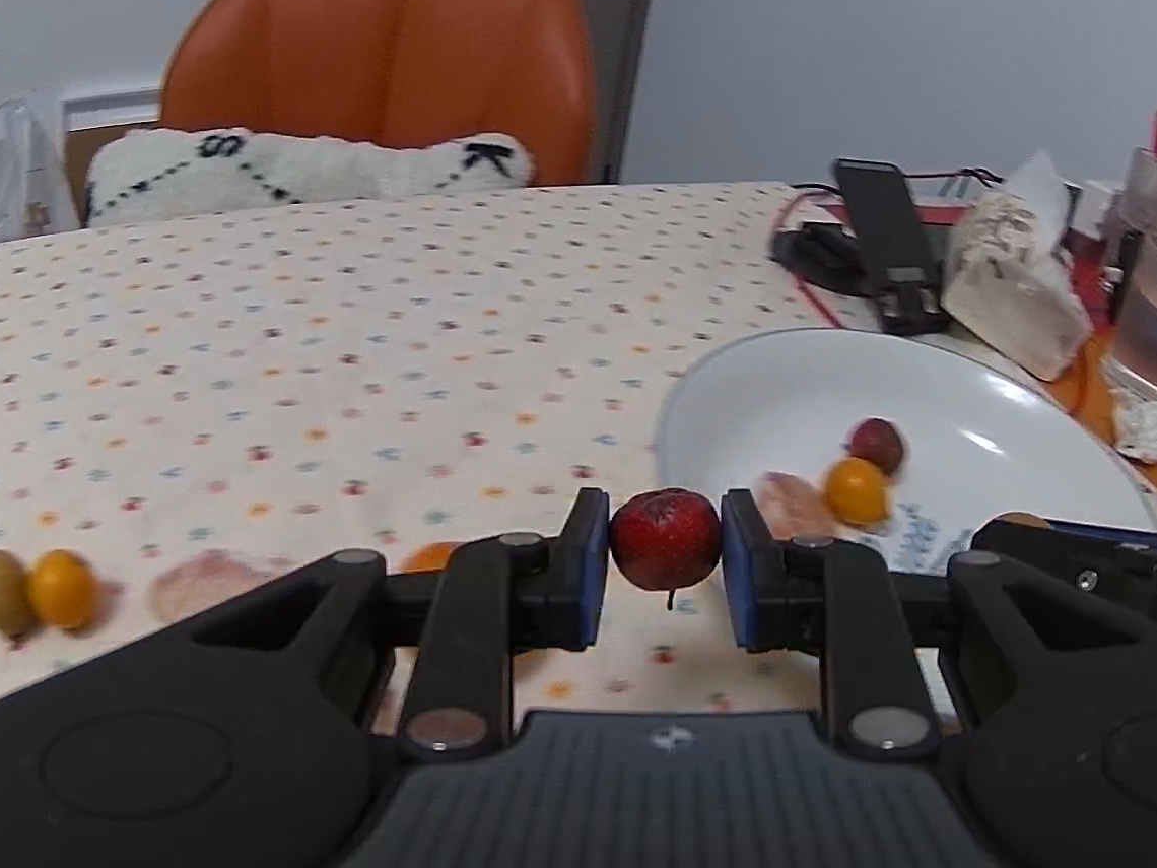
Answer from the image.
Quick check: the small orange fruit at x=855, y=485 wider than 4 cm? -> no
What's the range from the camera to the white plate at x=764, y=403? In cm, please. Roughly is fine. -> Depth: 31 cm.
